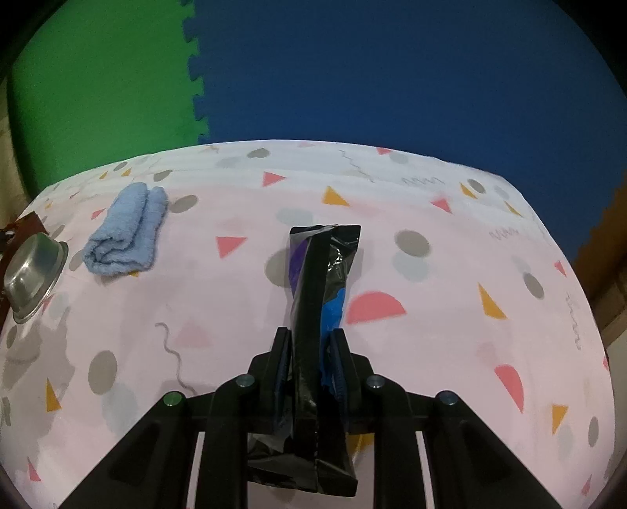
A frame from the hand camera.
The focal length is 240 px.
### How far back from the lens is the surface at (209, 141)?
34.0 cm

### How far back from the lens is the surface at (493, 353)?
11.9 cm

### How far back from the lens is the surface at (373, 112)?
28.4 cm

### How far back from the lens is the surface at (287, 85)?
26.7 cm

